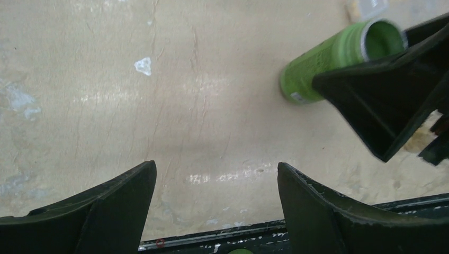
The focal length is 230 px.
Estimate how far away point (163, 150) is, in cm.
23.4
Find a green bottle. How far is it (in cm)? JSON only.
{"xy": [371, 39], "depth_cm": 17.5}
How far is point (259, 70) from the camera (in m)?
0.251
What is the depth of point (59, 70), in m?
0.206
